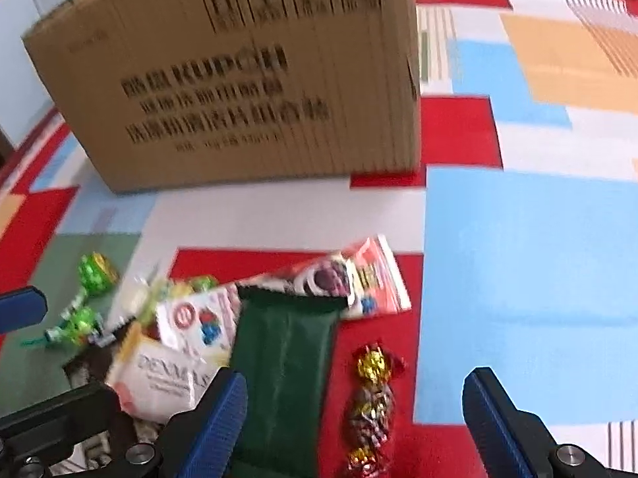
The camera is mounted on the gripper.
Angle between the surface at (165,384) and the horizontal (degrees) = 14
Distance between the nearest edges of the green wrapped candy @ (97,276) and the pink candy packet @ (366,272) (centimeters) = 10.1
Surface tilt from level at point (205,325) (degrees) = 14
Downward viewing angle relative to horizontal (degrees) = 51
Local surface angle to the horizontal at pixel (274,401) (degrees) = 15
